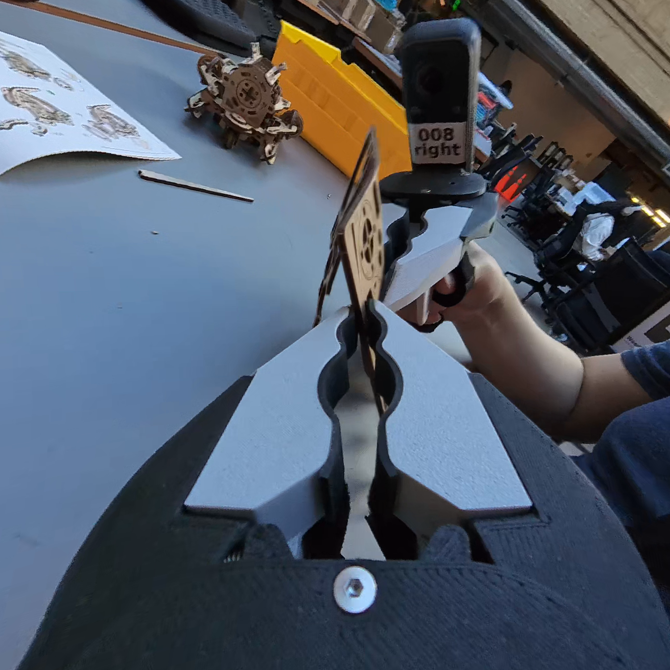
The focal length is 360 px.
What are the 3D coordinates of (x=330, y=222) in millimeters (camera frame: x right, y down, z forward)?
(-2, -130, 421)

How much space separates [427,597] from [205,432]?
0.181ft

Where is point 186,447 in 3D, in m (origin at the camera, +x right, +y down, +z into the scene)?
(-0.031, 0.024, 0.079)

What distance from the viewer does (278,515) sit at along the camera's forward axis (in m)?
0.066

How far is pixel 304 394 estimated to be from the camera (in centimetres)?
9.0

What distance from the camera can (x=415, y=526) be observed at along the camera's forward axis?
0.073 meters

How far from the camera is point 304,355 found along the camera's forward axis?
0.104m

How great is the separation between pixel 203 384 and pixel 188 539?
0.487 ft

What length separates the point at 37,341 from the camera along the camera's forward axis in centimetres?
17.5

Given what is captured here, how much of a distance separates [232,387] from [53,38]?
0.441 m

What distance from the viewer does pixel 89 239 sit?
0.226 m

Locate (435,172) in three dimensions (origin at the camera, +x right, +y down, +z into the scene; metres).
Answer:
(0.074, -0.118, 0.256)

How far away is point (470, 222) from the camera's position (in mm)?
196

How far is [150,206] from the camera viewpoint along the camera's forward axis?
0.899 ft

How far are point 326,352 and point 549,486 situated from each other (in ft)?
0.209

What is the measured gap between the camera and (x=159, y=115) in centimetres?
36.7

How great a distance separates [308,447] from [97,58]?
0.470 metres

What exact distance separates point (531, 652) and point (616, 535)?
2.7 centimetres
